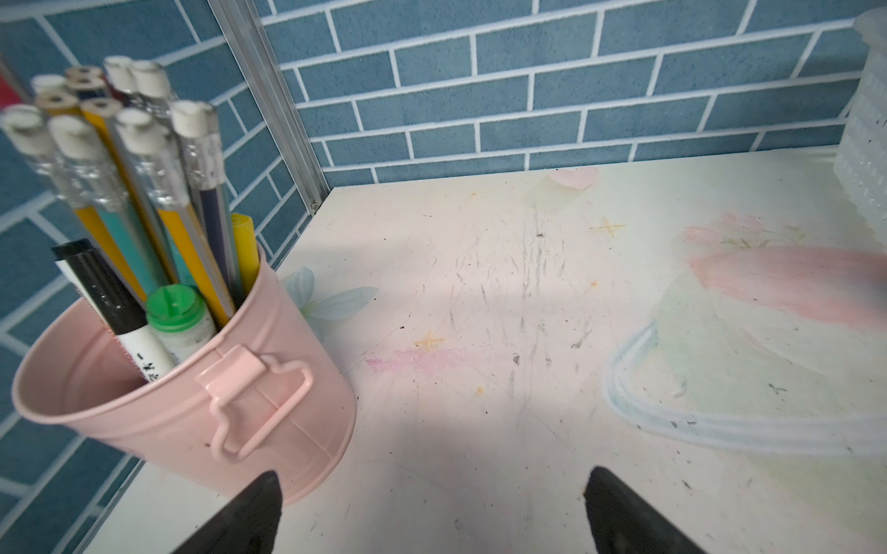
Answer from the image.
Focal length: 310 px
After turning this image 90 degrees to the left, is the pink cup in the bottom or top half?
bottom
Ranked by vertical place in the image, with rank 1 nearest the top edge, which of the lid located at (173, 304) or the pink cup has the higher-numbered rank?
the pink cup
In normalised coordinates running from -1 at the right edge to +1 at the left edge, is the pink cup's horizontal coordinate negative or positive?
positive
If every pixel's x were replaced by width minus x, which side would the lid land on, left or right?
right
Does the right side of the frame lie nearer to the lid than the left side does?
no
